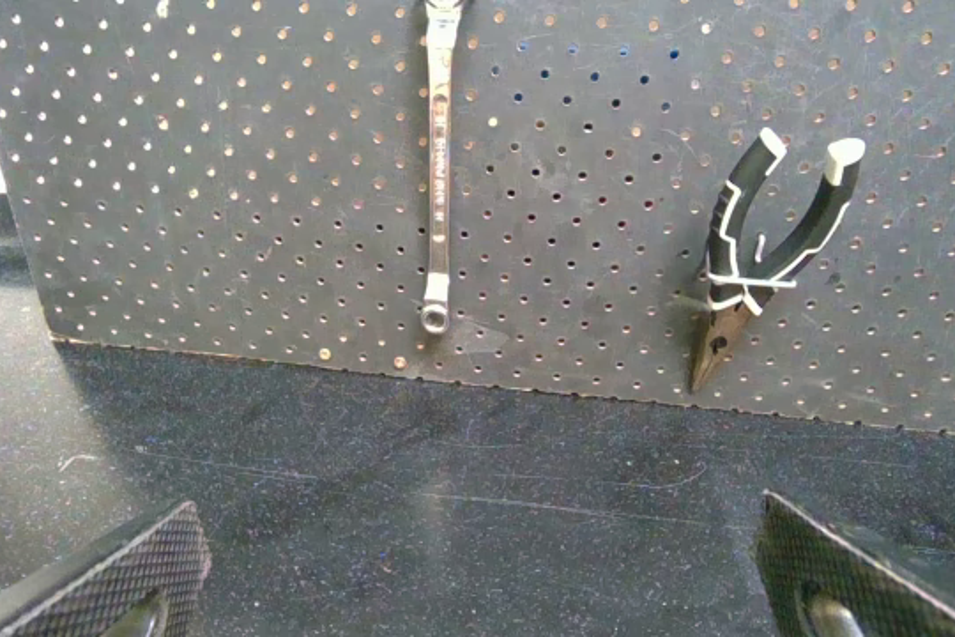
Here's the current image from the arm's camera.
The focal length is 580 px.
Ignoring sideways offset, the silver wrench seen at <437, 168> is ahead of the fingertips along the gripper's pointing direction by 0.253 m.
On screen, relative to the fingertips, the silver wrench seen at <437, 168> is higher.
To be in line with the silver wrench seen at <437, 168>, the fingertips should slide 0.033 m to the left.
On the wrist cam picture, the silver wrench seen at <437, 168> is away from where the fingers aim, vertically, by 0.006 m up.
